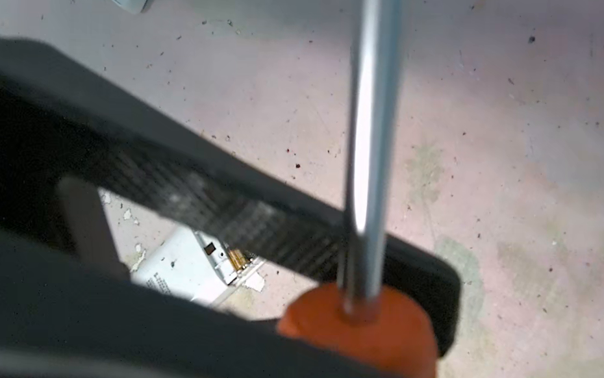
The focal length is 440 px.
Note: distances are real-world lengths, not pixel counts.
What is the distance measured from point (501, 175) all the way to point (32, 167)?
214mm

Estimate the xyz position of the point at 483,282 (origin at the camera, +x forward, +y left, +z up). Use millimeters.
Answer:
(222, -96, -47)

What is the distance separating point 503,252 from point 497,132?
58 millimetres

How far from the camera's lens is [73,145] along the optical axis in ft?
0.21

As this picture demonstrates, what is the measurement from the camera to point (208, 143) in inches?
2.64

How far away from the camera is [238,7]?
1.040 ft

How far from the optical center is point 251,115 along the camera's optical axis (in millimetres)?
302

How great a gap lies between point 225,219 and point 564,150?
209 mm

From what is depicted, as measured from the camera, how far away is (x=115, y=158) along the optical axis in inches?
2.52

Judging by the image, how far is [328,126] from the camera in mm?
276

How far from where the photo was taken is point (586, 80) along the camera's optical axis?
217 mm

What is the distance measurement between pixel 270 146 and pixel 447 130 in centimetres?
11.0

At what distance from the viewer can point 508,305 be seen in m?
0.21

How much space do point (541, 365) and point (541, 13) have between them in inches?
6.50

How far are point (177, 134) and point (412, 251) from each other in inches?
1.46

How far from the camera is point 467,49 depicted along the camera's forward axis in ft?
0.80

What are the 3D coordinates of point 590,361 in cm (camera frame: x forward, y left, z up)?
(19.5, -14.0, -7.8)

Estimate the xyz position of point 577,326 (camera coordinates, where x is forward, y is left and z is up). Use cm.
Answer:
(20.0, -13.5, -6.3)
